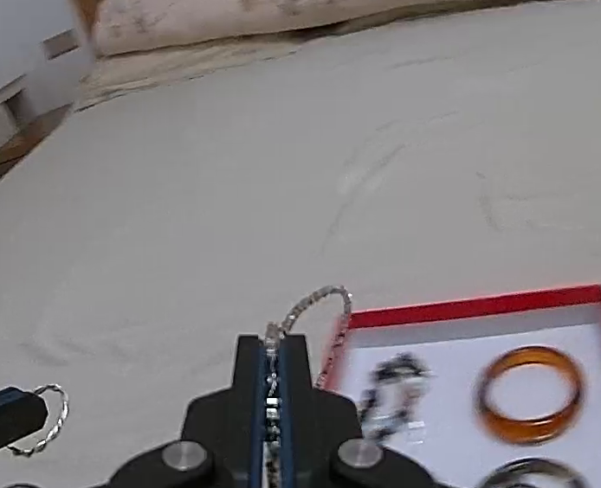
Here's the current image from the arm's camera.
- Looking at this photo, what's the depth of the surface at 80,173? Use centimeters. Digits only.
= 99.8
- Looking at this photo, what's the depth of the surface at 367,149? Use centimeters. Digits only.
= 70.1
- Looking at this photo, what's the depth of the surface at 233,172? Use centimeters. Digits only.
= 76.4
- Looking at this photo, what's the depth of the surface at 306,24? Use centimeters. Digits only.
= 124.4
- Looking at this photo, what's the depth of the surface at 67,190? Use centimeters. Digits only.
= 94.1
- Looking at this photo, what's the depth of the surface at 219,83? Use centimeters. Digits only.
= 121.5
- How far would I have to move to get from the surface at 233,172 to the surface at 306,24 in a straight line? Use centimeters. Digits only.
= 66.1
